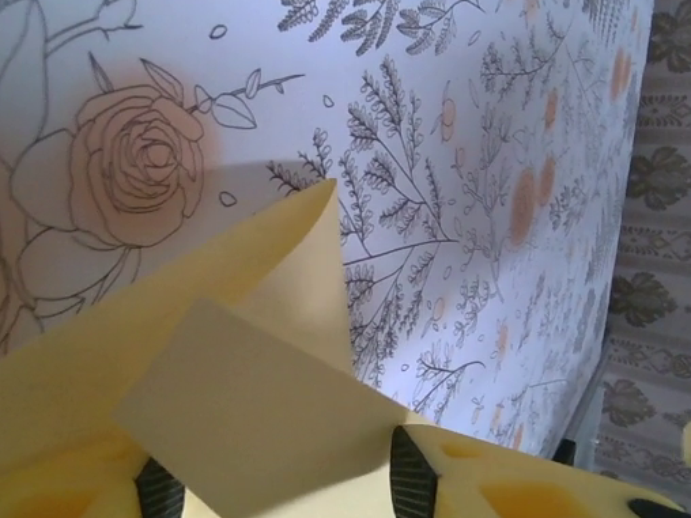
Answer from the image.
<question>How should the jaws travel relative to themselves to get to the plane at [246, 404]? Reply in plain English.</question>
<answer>Roughly 0.6 cm to the left, 1.9 cm up and 1.0 cm back.</answer>
